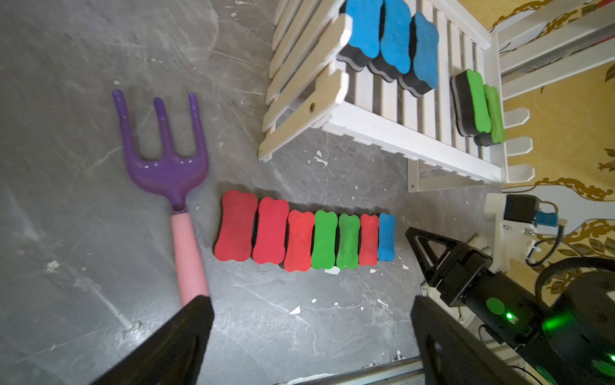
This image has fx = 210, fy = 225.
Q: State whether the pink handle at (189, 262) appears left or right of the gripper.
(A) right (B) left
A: B
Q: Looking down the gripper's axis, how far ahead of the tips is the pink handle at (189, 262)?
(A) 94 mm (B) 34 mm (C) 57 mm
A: A
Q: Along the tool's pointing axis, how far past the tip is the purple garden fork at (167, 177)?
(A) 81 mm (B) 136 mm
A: B
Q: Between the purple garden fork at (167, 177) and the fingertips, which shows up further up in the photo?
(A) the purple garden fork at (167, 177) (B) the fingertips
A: A
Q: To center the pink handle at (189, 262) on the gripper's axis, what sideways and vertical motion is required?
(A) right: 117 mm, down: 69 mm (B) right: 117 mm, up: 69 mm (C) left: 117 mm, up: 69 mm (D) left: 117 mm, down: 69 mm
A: D
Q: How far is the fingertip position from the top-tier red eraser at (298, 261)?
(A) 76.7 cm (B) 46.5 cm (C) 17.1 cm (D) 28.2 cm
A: C
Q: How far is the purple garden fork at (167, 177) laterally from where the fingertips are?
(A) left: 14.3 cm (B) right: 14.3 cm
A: A
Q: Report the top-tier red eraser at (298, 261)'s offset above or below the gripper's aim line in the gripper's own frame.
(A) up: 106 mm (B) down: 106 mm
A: B
